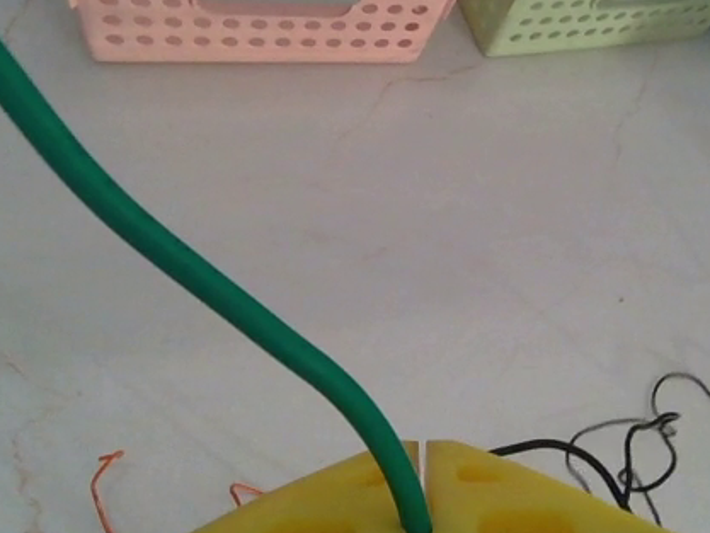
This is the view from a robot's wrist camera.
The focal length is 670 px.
For this image, determine the depth of point (392, 164). Answer in mm. Digits only.
387
Which is farther from the spot the photo was taken from, point (675, 278) or point (171, 336)?
point (675, 278)
Find the real distance, not the image one, between point (675, 278) and point (147, 416). Answer in mm. Digits only.
307
Estimate the camera's range to point (627, 472). Answer in mm. Digits only.
345
Depth to point (147, 416), please. Answer in mm. Digits only.
314
Which of these is closer to the viewer: point (700, 477) or point (12, 491)?
point (12, 491)
Between point (171, 336) and point (392, 164), how far is it (mm)? Digits only.
154
